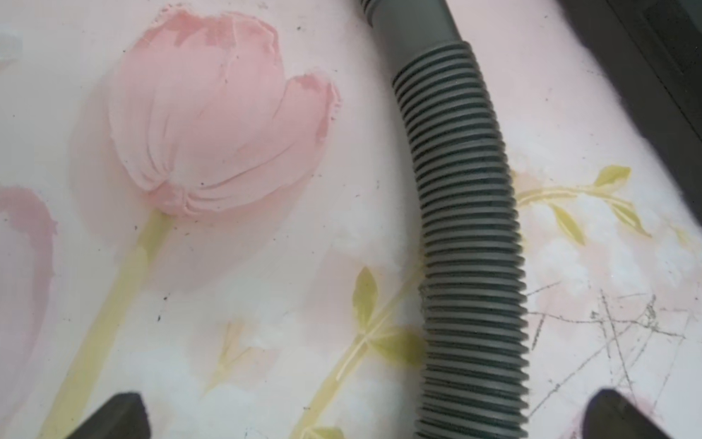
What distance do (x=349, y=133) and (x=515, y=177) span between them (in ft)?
0.328

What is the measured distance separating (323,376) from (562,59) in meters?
0.233

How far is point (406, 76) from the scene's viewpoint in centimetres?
22.9

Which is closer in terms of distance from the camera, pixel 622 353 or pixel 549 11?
pixel 622 353

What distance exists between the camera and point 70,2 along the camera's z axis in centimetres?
23.4

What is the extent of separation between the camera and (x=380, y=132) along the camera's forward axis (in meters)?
0.256

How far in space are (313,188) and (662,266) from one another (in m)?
0.210

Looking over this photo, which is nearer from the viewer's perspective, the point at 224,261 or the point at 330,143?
the point at 224,261

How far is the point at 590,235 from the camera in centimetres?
27.4

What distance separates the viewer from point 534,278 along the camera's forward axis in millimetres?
261

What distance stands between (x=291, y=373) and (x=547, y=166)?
179mm

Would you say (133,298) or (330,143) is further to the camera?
(330,143)

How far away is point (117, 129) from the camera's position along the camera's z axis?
0.747 ft

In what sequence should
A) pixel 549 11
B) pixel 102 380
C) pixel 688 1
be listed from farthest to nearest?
pixel 549 11 > pixel 688 1 > pixel 102 380

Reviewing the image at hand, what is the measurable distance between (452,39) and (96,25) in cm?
18.1

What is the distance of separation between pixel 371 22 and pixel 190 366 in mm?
181

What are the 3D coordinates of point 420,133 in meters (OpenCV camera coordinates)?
(0.034, -0.040, 0.228)

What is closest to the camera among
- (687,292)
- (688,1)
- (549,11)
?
(688,1)

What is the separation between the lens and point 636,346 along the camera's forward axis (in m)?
0.267

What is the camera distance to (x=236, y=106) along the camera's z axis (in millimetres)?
242

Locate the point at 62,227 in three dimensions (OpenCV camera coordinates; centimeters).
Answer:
(-12.6, 0.2, 21.5)

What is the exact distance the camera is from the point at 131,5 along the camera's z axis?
0.241 m

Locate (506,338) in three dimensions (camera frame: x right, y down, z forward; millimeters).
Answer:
(66, 45, 208)
